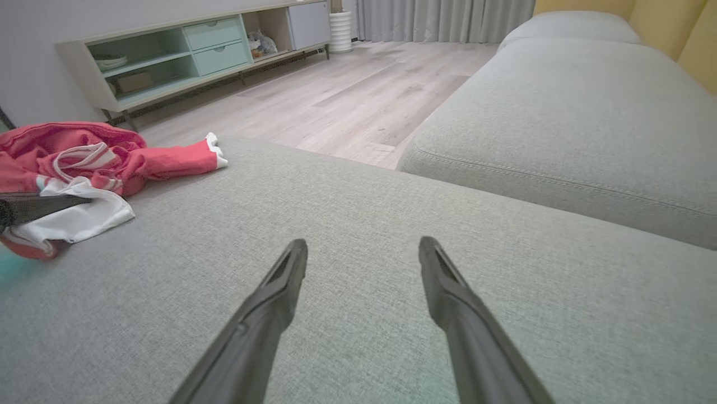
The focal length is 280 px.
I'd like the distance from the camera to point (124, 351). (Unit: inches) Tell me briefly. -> It's 7.1 in away.
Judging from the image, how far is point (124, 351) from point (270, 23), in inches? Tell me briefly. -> I get 114.2 in.
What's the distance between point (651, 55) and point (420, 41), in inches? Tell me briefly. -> Close to 117.4 in.
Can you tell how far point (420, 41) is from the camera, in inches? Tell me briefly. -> The depth is 127.6 in.
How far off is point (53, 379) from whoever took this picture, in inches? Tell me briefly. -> That's 6.7 in.
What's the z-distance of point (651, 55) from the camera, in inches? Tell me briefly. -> 30.5 in from the camera.
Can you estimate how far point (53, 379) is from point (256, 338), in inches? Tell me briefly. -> 8.6 in
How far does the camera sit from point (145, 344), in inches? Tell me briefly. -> Estimated at 7.1 in.
